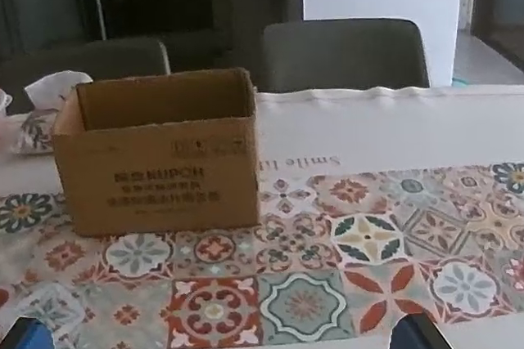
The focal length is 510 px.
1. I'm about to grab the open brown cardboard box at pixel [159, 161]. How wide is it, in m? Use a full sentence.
The open brown cardboard box at pixel [159, 161] is roughly 0.229 meters across.
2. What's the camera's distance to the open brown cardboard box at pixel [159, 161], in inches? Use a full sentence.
The open brown cardboard box at pixel [159, 161] appears at a camera distance of 22.0 inches.
